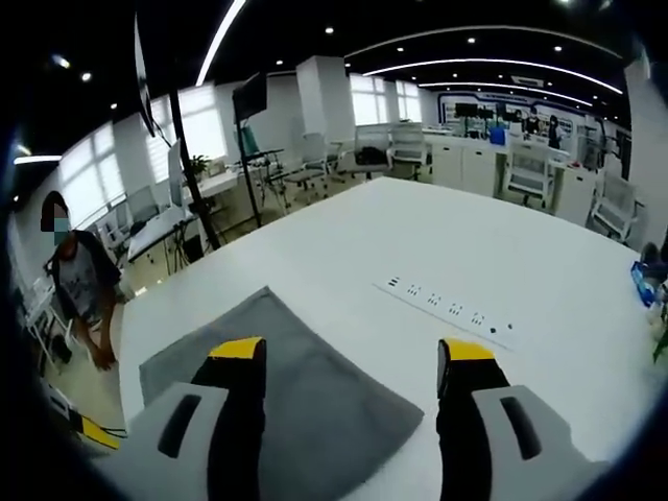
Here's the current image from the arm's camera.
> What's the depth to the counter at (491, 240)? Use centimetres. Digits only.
47.4
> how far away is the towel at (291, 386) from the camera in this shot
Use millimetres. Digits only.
247
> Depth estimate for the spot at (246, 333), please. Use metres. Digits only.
0.334
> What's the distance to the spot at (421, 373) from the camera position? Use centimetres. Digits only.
24.7
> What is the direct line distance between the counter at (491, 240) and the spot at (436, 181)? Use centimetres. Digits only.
223.6
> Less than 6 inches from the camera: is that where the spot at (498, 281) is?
No
